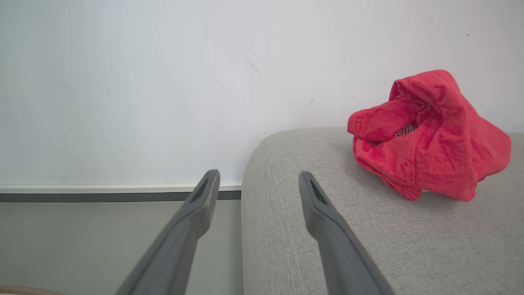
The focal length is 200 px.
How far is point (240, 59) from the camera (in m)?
0.447
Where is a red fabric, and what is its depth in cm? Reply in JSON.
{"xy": [441, 158], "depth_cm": 17.8}
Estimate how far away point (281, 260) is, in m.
0.207
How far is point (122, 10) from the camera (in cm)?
37.5
